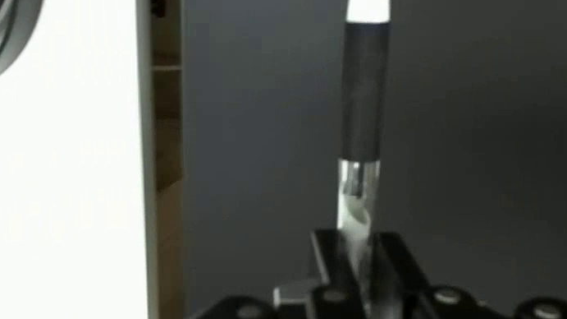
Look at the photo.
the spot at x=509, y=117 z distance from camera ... 11.5 in
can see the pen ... yes
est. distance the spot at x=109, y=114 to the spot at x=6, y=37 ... 2.8 in
